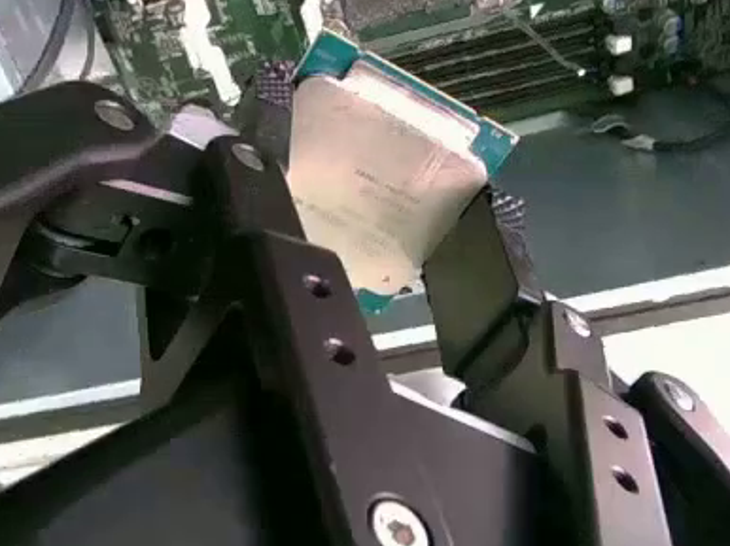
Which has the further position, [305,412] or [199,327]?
[199,327]

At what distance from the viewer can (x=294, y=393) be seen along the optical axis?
0.073 metres

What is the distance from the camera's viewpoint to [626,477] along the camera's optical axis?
9.0 centimetres

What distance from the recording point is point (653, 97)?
36.7 centimetres

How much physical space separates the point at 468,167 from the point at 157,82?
0.256 meters

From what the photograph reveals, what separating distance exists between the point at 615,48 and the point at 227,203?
302 mm

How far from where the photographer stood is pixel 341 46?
13.6cm

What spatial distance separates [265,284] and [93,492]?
31mm

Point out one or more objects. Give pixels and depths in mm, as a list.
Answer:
- cpu (382, 178): 142 mm

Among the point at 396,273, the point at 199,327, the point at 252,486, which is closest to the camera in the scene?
the point at 252,486

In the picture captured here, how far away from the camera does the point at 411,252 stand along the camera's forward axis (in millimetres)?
151

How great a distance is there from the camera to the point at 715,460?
105mm

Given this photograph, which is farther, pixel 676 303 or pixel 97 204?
pixel 676 303

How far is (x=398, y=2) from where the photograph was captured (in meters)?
0.337

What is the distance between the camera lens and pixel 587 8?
34.3 cm

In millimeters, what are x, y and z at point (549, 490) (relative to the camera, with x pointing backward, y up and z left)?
(-90, -25, -21)

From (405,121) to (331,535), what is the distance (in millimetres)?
91

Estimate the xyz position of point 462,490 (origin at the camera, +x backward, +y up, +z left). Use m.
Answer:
(-0.082, -0.023, -0.010)
